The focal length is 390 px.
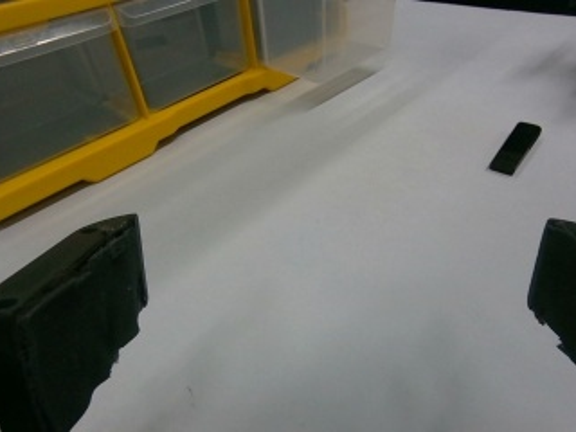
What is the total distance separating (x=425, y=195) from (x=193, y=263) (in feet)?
0.499

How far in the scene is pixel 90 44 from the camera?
267 millimetres

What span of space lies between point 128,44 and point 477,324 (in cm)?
28.8

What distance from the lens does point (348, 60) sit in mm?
354

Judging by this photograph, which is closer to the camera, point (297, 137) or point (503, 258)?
point (503, 258)

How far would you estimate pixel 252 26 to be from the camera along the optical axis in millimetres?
355

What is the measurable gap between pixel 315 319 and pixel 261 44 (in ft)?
0.890

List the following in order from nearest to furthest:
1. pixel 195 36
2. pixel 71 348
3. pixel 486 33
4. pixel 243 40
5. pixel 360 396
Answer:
pixel 71 348, pixel 360 396, pixel 195 36, pixel 243 40, pixel 486 33

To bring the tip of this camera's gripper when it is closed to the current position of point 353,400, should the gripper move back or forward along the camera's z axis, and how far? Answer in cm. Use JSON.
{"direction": "forward", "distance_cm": 4.6}

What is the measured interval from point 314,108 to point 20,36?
0.221m

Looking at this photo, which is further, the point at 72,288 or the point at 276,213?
the point at 276,213

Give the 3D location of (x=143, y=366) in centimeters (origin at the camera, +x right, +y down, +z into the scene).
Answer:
(-6.6, 6.8, 17.9)

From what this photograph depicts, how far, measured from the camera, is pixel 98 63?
0.902 ft

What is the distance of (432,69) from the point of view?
0.403m

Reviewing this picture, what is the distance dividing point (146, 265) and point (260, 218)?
0.073m

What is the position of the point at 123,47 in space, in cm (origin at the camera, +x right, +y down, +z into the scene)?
(-11.7, -12.0, 28.0)

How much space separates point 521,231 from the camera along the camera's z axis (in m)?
0.221

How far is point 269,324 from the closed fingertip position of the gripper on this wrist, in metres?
0.092

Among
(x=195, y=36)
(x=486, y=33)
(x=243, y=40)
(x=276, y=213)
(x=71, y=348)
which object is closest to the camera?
(x=71, y=348)

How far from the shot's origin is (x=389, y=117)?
33.5 cm

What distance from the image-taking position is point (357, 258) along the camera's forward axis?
0.217 meters

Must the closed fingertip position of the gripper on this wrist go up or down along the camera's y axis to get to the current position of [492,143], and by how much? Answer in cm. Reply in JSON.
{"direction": "up", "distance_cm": 6.3}

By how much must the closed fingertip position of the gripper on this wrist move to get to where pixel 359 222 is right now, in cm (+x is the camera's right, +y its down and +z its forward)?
(3.0, -0.4, 12.6)

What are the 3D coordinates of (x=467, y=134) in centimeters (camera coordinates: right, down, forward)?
(14.2, -6.5, 30.4)

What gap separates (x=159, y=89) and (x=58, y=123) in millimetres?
80

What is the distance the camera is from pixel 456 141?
29.8 centimetres
